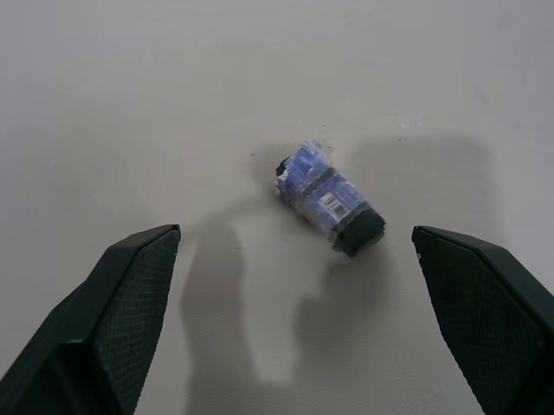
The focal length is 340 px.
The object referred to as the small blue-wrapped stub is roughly 3.6 centimeters long.
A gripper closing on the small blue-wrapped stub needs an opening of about 1.7 centimeters.
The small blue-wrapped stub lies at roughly 10.6 centimeters from the camera.
